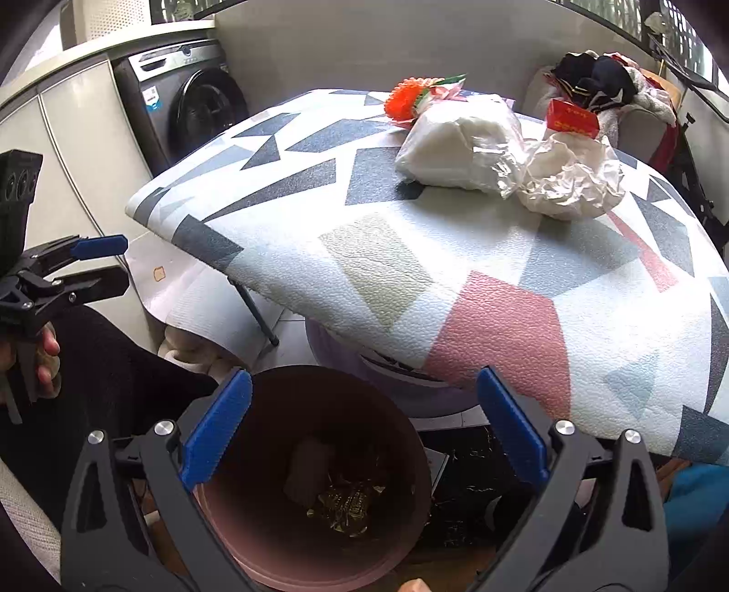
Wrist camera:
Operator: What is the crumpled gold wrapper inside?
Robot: A round, brownish bin
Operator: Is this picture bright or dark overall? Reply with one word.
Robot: Bright
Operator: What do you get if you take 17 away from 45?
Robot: You get 28.
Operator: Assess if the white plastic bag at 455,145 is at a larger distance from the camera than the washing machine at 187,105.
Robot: no
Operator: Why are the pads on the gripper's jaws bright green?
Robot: They're blue, not green.
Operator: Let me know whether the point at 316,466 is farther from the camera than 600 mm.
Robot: no
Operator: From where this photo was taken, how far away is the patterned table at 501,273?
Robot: approx. 157 mm
